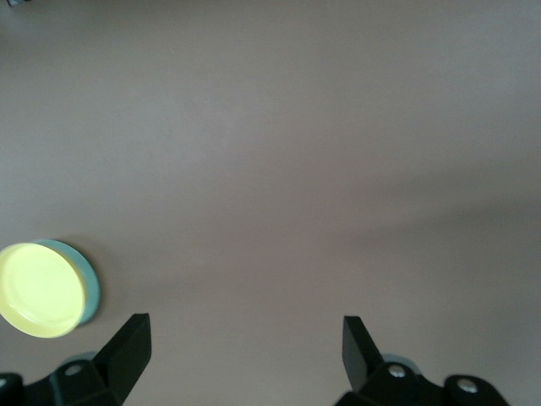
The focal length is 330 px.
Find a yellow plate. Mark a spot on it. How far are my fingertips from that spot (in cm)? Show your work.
Where the fingertips would meet: pixel (251, 323), depth ~ 16.4 cm
Yellow plate: pixel (42, 288), depth ~ 61.7 cm
Forward = object depth - fingertip depth = 61.7 - 16.4 = 45.3 cm
Right of the fingertips ~ -42.7 cm
Down from the fingertips ~ 10.0 cm
Total distance = sqrt(forward**2 + right**2 + down**2) = sqrt(45.3**2 + (-42.7)**2 + 10.0**2) = 63.1 cm
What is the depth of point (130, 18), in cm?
51.9
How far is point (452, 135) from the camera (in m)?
0.490
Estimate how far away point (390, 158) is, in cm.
50.8
